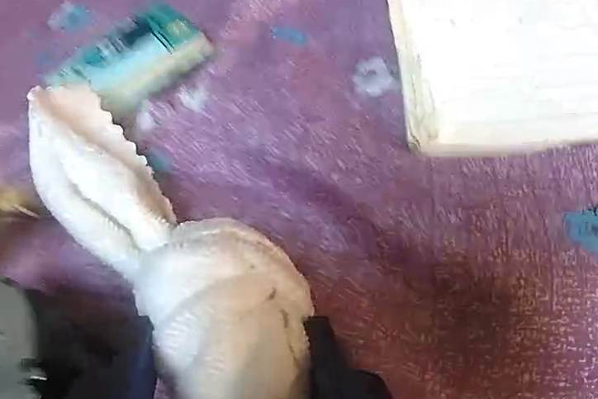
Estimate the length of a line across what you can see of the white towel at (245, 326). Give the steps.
Actual size ≈ 4.1 cm
Endpoints: (161, 374), (310, 291)
Size in the image = √((310 − 161)² + (374 − 291)²) = 171 px
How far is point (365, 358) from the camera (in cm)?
13.5
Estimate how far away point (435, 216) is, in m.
0.147
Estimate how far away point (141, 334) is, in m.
0.111
